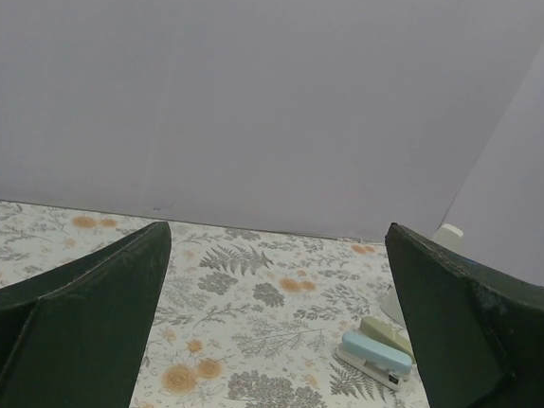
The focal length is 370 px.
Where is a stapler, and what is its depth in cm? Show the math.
Pixel: (386, 363)
Opposite edges: (342, 339), (407, 376)
Span in the image = √((407 − 342)² + (376 − 339)²) = 75 px
Real span ≈ 10.6 cm
Distance = focal length × real span / span in the image = 370 × 10.6 / 75 = 52.3 cm
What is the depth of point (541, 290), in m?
0.083
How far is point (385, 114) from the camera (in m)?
0.854
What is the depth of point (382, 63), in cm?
79.4
